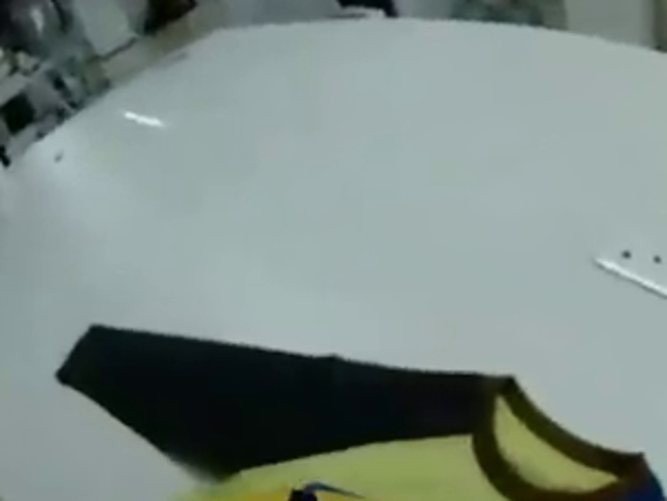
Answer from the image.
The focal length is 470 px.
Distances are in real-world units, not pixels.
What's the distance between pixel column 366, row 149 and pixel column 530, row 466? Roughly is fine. They're about 47 centimetres apart.
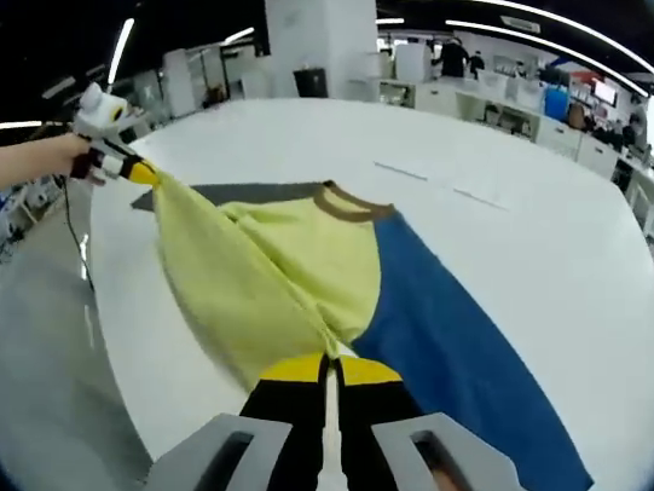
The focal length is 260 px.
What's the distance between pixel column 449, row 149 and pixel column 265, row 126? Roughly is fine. They're about 64 centimetres apart.
